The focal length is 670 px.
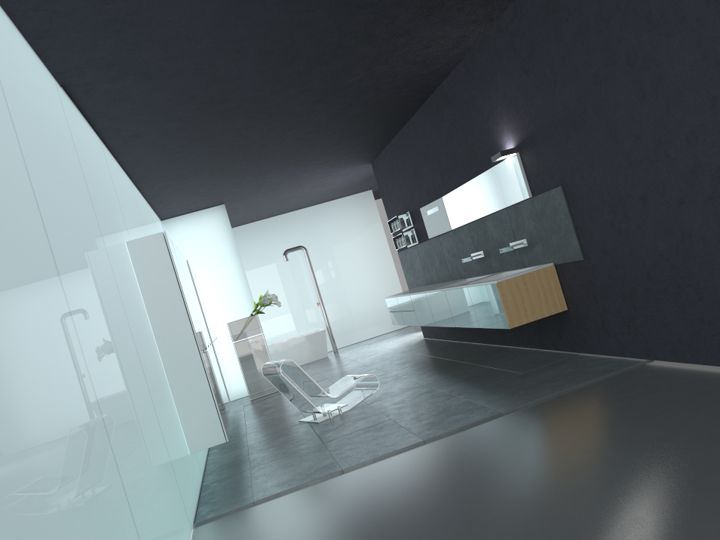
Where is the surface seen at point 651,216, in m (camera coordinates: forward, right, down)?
(5.69, 2.48, -0.46)

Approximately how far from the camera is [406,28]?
6.68 meters

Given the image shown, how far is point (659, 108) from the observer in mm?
5223

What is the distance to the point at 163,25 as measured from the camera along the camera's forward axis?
5068mm

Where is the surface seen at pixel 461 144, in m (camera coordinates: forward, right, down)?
(9.12, 1.39, -1.71)

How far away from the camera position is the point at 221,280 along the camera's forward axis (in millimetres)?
13179

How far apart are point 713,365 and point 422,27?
4170 millimetres

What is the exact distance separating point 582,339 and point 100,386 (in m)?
5.41

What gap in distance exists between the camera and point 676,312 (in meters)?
5.72

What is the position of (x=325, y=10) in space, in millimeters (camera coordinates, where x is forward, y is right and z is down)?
(5689, -293, -2187)

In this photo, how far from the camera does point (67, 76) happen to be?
17.9ft

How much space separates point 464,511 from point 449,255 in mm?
7009

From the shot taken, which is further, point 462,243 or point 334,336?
point 334,336

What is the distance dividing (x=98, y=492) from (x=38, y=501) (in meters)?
0.79

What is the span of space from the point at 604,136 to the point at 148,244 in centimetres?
448

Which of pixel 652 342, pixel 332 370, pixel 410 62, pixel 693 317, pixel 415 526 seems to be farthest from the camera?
pixel 332 370

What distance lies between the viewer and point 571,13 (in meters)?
5.97

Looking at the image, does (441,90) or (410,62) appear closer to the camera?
(410,62)

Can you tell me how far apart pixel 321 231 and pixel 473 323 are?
951 cm

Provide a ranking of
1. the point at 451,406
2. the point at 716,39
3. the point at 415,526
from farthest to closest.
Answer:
the point at 451,406, the point at 716,39, the point at 415,526

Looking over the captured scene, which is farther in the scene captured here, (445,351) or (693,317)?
(445,351)

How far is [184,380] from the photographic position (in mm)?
6685

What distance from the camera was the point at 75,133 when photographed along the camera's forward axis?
559cm
